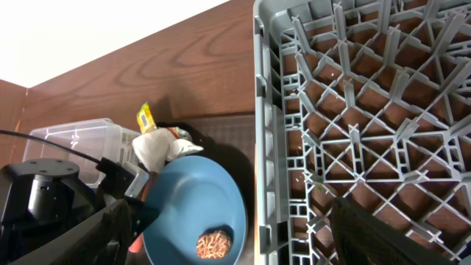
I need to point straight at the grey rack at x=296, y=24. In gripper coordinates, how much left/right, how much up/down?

Right: 8.6 centimeters, then up: 6.9 centimeters

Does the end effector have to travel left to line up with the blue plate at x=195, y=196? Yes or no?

Yes

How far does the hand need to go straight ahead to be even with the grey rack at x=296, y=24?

28.8 centimeters

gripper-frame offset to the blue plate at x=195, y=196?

Left: 7.1 centimeters, then down: 21.6 centimeters, then forward: 27.4 centimeters

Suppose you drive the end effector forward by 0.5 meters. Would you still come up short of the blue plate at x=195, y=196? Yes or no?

No

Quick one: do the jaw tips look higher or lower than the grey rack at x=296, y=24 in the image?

Lower

